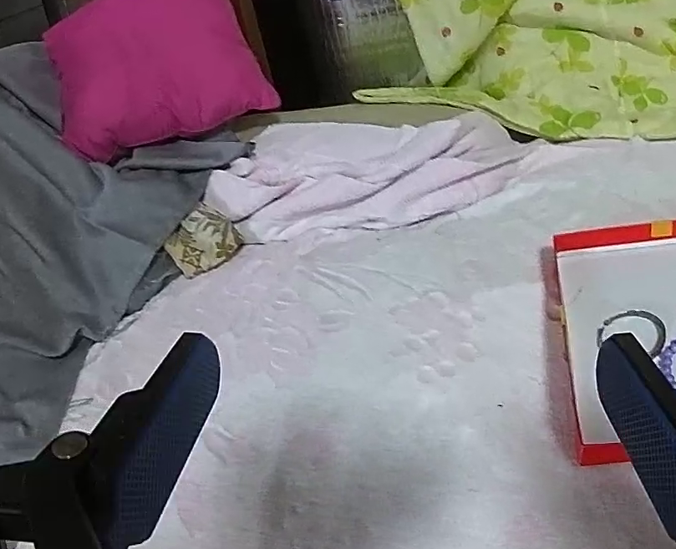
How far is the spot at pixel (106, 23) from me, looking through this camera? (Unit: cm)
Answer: 79.1 cm.
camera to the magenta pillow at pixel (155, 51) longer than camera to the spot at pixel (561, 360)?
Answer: Yes.
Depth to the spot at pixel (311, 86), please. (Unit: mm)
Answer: 1145 mm.
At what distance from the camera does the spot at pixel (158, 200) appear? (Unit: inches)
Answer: 29.0 in.
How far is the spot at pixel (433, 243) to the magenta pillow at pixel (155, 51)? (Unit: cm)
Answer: 56.8 cm.
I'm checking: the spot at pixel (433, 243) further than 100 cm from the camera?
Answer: No.
